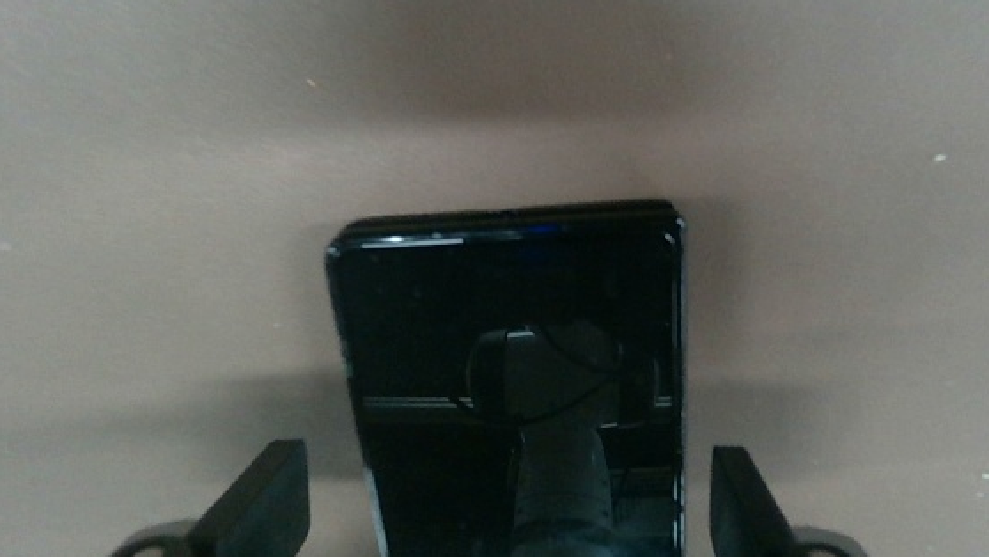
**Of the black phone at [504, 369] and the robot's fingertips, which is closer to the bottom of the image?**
the robot's fingertips

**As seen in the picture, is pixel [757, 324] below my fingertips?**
no

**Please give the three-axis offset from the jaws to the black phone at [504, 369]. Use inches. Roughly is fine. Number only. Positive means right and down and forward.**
(0, -1, -1)

